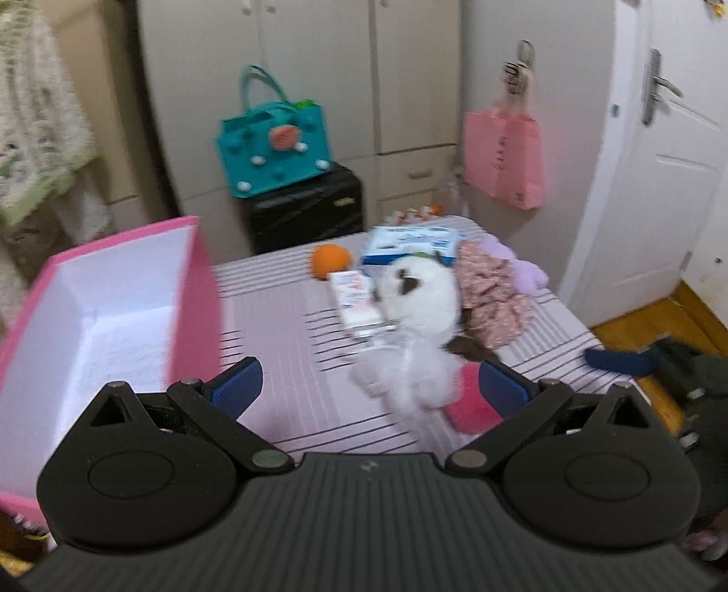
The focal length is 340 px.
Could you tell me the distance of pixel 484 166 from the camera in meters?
1.004

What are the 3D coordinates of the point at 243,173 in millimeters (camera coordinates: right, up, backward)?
(-330, 288, -836)

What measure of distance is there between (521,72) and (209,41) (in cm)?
89.2

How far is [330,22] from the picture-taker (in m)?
0.804

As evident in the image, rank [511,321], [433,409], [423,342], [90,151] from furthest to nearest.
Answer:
1. [90,151]
2. [511,321]
3. [423,342]
4. [433,409]

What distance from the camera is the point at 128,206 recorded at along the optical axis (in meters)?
0.979

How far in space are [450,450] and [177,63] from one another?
106.9 cm

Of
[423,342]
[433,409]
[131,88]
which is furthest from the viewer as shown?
[131,88]

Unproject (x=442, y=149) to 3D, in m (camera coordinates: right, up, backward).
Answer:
(0.291, 0.515, -1.233)

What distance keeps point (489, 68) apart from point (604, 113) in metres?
0.496

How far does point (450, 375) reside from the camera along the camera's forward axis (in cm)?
24.0

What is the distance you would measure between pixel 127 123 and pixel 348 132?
2.578 ft

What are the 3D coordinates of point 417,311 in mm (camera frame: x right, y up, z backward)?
(44, -26, -294)

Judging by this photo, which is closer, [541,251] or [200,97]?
[200,97]

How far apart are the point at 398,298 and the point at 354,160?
945mm

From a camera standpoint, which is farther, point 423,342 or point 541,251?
point 541,251

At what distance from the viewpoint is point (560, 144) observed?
75.3 cm

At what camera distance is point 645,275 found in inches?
40.37

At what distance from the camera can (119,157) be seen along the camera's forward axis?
0.868 meters

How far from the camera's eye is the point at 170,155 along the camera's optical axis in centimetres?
85.4

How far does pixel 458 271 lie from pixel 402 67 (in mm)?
974

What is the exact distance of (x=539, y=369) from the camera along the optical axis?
0.948 feet

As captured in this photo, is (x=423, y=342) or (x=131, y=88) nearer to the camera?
(x=423, y=342)
